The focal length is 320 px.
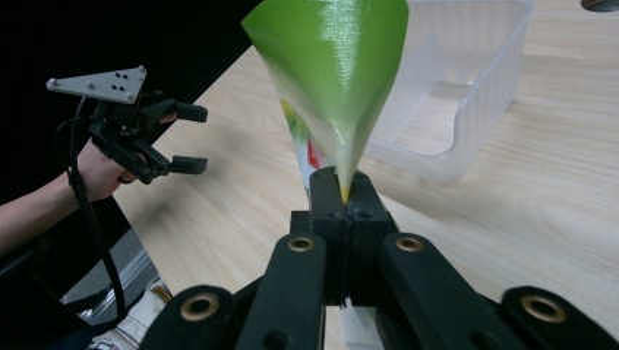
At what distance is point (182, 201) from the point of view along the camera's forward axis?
1.477ft

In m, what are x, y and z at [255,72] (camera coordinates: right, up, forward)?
(-0.100, 0.190, 0.588)

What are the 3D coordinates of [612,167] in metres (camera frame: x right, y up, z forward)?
(0.222, 0.005, 0.233)

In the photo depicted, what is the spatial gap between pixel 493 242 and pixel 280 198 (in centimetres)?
21.6

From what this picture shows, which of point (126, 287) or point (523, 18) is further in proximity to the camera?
point (126, 287)

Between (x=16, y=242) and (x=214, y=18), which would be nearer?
(x=16, y=242)

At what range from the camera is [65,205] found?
0.386m

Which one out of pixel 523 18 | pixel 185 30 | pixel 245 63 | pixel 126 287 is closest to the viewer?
pixel 523 18

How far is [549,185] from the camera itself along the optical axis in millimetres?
245

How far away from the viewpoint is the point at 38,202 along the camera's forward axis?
375 millimetres

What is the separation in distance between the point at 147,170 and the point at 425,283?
0.347 meters

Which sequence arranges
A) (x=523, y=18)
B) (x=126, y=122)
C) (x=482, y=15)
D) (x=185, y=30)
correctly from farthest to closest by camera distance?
(x=185, y=30)
(x=126, y=122)
(x=482, y=15)
(x=523, y=18)

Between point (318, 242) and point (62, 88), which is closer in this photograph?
point (318, 242)

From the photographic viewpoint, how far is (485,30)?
0.934ft

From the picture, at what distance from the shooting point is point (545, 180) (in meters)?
0.248

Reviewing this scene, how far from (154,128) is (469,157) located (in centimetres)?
37.3

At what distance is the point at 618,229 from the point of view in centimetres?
21.0

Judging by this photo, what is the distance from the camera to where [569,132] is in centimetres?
26.1

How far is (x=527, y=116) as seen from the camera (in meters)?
0.288

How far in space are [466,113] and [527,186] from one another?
88 mm

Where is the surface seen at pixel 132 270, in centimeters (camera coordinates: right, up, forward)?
(-76.4, -41.1, 136.2)

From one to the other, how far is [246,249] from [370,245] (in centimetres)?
28.5

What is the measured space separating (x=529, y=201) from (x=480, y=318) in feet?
0.789
